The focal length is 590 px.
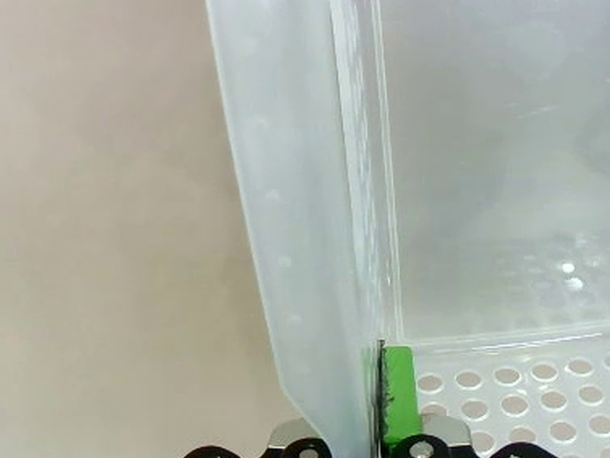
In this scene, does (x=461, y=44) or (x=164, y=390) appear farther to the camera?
(x=164, y=390)

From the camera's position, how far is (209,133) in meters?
0.167

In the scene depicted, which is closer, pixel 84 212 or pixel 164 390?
pixel 84 212

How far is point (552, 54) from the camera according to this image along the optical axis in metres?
0.163

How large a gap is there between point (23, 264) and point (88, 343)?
0.039 meters

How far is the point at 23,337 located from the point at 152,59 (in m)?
0.130

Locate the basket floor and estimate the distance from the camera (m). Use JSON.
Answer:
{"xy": [518, 138], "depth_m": 0.175}

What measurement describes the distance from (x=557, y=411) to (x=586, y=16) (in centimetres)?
12.5

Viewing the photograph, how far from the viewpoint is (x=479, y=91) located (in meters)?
0.170

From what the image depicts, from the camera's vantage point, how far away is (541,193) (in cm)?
18.2

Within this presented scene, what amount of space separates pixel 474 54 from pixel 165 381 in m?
0.160

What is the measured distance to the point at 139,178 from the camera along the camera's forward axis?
0.579ft

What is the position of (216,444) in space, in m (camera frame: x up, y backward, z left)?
(-0.088, -0.229, 0.038)

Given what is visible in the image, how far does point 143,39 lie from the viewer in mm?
156

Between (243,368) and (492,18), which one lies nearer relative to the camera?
(492,18)

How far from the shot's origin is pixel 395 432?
0.361 feet

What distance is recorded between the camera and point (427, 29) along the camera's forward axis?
163 millimetres

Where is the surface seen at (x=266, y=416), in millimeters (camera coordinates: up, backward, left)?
(-72, -217, 16)
